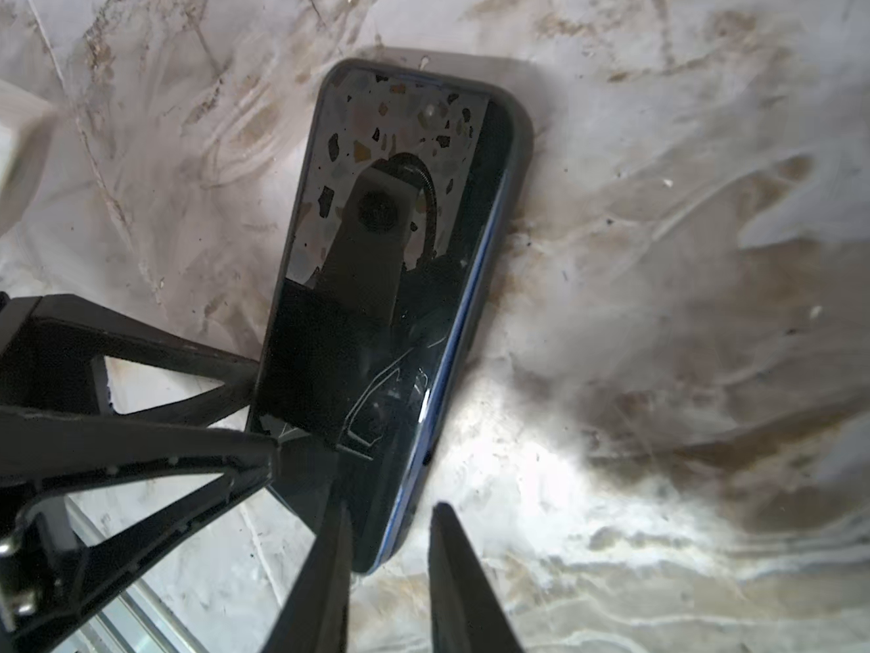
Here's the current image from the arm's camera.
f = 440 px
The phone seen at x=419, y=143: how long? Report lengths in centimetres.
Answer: I'd put the phone seen at x=419, y=143 at 14.5 centimetres.
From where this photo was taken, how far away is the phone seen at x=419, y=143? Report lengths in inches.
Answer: Looks like 5.0 inches.
